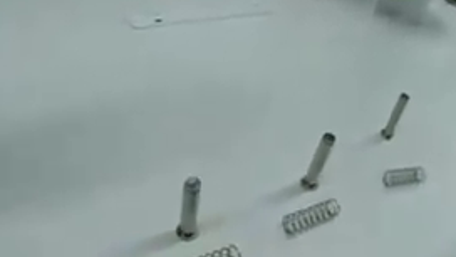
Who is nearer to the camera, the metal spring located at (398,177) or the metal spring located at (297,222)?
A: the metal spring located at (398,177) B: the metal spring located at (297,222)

B

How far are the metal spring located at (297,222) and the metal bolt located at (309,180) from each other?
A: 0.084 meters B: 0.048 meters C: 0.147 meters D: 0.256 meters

B

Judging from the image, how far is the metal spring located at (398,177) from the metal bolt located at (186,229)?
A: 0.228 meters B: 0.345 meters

A

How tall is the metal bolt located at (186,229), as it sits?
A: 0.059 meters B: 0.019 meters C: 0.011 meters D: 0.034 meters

A

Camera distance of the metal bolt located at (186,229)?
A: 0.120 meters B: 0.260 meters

B

